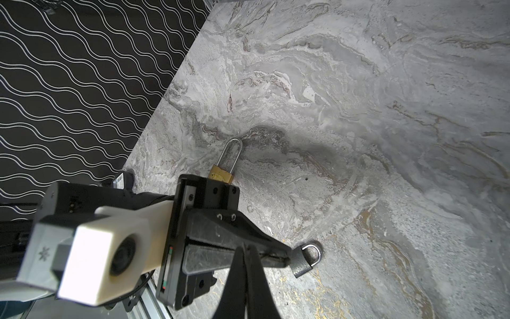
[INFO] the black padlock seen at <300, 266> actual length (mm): 50
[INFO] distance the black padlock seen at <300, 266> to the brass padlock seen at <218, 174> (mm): 211
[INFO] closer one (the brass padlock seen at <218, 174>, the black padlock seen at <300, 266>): black padlock
